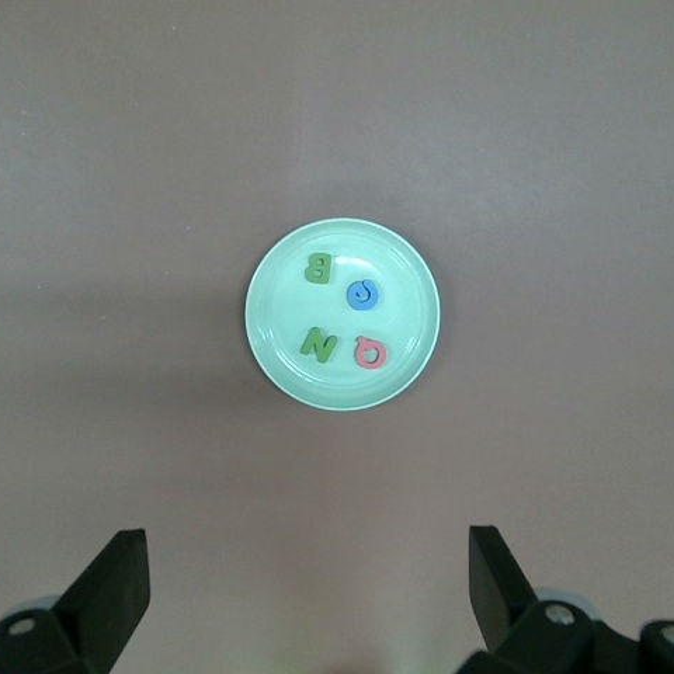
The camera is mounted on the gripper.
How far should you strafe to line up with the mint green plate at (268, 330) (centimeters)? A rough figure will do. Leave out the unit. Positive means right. -6
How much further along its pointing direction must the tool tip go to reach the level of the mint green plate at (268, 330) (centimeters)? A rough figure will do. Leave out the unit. 41
